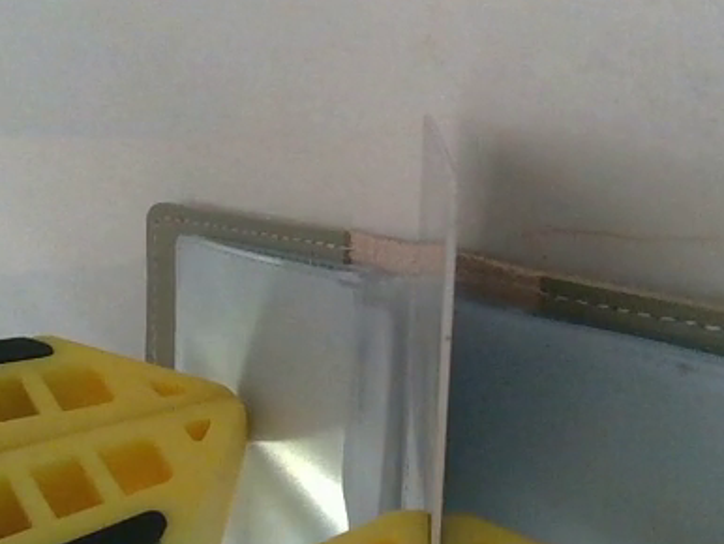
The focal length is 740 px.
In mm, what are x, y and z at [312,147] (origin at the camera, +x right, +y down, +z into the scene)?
(-9, -24, 143)

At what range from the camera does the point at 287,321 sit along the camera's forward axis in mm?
144

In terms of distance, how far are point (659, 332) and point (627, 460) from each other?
19 mm

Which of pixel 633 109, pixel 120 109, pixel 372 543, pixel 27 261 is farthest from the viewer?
pixel 27 261

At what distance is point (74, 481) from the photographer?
0.397 ft

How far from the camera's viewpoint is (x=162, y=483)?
123 millimetres

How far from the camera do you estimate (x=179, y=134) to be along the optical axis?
170 mm

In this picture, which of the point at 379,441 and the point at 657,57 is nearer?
the point at 657,57

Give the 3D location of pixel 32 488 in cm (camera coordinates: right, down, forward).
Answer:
(-4.9, 3.3, 11.4)

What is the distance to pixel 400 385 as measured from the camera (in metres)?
0.13

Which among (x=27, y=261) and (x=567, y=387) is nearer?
(x=567, y=387)

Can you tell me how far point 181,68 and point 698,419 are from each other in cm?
12.8

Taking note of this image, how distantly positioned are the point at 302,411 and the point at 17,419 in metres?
0.05

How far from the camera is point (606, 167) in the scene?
0.10m

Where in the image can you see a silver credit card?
(437, 306)

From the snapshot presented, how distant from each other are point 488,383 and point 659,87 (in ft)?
0.17

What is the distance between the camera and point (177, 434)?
5.27 inches

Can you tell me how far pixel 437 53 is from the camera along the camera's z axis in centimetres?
12.2
